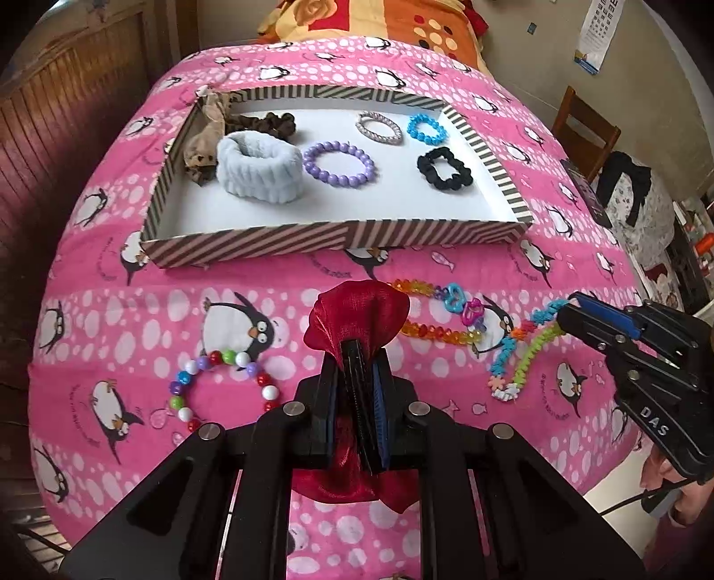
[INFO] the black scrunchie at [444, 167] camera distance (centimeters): 28
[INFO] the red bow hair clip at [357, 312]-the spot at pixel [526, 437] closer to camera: red bow hair clip at [357, 312]
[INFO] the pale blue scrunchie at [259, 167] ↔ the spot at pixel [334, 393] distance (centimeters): 16
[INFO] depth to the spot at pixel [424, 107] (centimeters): 31
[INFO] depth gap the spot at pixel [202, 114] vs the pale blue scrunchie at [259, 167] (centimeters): 7
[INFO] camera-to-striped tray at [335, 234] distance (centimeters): 18
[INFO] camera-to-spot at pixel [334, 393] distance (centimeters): 9
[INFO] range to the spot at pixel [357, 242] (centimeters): 20
